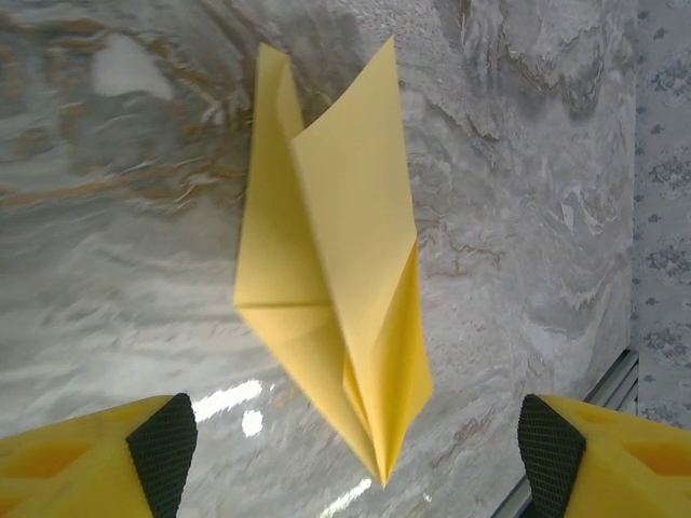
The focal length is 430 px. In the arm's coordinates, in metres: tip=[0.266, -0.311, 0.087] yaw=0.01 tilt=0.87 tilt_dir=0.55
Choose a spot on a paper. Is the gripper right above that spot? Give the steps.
Paper: at (346, 248)
Going straight down, the gripper lands at: (202, 356)
Error right in the image ≈ 0.030 m
Error up in the image ≈ 0.037 m
Image right, in the arm's axes = (cos(yaw), sin(yaw)) = (cos(0.01), sin(0.01)) = (1.000, 0.010)
Image up, in the arm's axes = (-sin(yaw), cos(yaw)) = (-0.010, 1.000)
Move = error right · image right + error up · image up = 0.030 · (1.000, 0.010) + 0.037 · (-0.010, 1.000) = (0.030, 0.037) m
New position = tip + move = (0.266, -0.311) + (0.030, 0.037) = (0.296, -0.274) m
Distance to move = √(0.030² + 0.037²) = 0.048 m
Lined up (within 0.02 m)? 0.048 ≥ 0.02, so no
